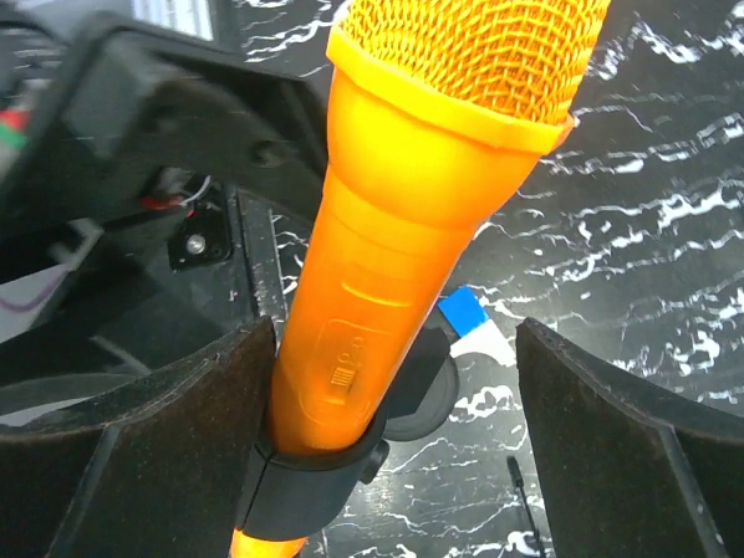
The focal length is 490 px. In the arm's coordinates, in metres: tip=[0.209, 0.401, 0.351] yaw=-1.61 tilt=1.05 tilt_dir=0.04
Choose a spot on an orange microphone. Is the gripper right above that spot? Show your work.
Orange microphone: pixel (460, 57)
Going straight down, the gripper lands at: (393, 329)
Offset right in the image ≈ 0.021 m
Offset up in the image ≈ 0.043 m
Image right, in the arm's axes = (cos(yaw), sin(yaw)) = (cos(-1.61), sin(-1.61)) = (-0.039, -0.999)
Image up, in the arm's axes = (-sin(yaw), cos(yaw)) = (0.999, -0.039)
Move = offset right * image right + offset up * image up = 0.021 * (-0.039, -0.999) + 0.043 * (0.999, -0.039) = (0.042, -0.023) m
Target = tip + move = (0.209, 0.401) + (0.042, -0.023) = (0.251, 0.378) m
Distance to move = sqrt(0.042^2 + (-0.023)^2) = 0.048 m
Lined up (within 0.02 m)? 0.048 >= 0.02, so no
